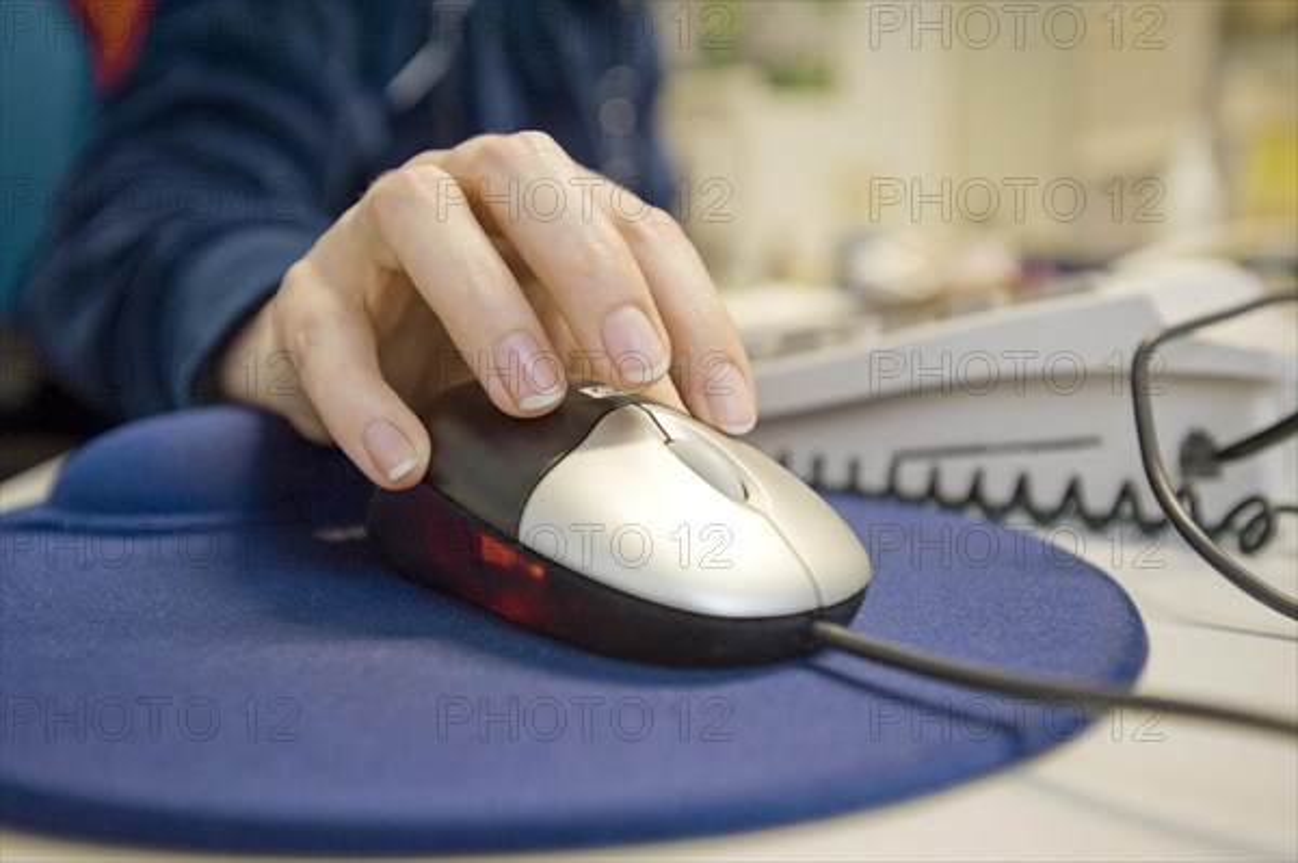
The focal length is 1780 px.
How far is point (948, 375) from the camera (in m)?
0.495
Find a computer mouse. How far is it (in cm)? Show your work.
Location: (624, 530)
Edges: (377, 492), (866, 587)
Size in the image = √((866 − 377)² + (587 − 492)²) = 498 px
Real size ≈ 10.0 cm
Depth = focal length × real size / size in the image = 1780 × 10.0 / 498 = 35.7 cm
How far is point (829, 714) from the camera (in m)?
0.318
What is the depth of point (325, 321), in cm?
42.4
